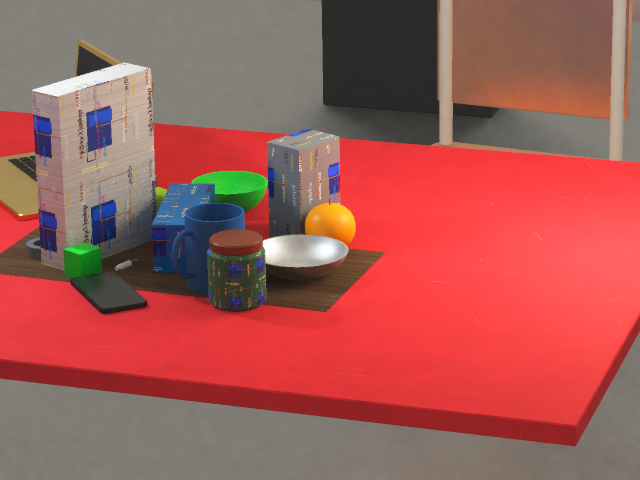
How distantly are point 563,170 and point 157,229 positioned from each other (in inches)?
31.89

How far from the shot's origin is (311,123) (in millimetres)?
6957

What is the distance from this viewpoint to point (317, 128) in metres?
6.908

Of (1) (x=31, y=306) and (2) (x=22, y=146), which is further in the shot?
(2) (x=22, y=146)

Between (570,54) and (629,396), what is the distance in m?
0.722

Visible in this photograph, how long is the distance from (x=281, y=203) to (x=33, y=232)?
40.3 centimetres

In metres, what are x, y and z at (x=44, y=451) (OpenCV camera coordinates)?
(-0.549, 0.422, 4.814)

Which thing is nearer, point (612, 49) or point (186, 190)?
point (186, 190)

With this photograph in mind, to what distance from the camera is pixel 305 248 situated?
365.8 centimetres

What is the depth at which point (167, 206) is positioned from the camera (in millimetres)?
3674

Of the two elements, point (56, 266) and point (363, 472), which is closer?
point (56, 266)

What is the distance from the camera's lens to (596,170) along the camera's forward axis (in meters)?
4.063

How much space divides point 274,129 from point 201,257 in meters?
3.407

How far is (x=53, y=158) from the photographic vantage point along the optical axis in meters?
3.579

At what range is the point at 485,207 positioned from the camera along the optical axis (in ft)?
12.754

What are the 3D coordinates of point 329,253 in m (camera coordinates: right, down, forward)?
(0.014, 0.020, 3.638)

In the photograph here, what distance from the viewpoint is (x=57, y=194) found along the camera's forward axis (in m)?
3.594
